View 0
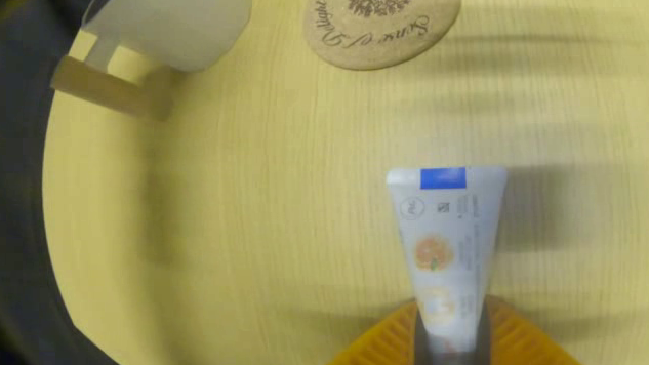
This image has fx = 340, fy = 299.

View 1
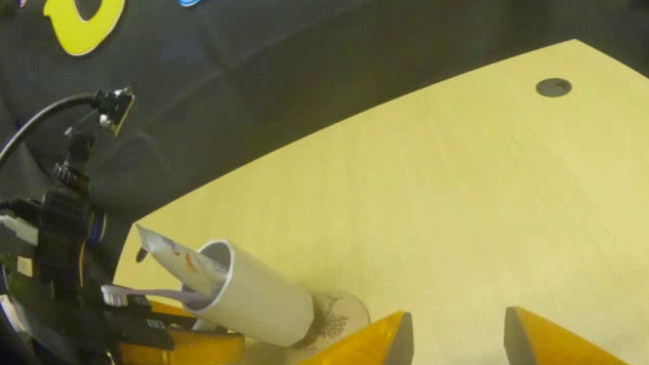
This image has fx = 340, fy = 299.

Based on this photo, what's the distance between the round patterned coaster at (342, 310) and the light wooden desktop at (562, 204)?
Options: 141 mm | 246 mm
246 mm
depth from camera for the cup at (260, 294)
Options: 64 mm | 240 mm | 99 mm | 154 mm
240 mm
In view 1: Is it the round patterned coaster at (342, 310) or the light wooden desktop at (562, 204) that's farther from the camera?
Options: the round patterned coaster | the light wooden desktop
the round patterned coaster
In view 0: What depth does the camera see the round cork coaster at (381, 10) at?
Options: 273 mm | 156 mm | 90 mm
156 mm
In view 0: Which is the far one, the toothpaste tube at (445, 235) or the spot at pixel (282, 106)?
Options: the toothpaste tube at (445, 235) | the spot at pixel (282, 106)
the spot at pixel (282, 106)
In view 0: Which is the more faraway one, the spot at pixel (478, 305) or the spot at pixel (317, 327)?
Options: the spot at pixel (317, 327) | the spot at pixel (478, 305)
the spot at pixel (317, 327)
